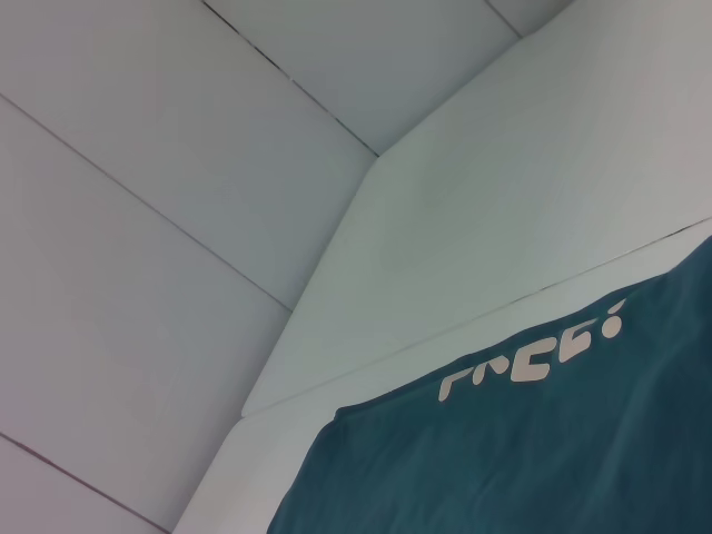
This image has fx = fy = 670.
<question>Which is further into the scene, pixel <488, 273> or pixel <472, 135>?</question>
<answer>pixel <472, 135></answer>
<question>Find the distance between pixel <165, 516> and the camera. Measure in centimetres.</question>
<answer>90.5</answer>
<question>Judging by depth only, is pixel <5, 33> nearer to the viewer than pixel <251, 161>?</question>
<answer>Yes</answer>
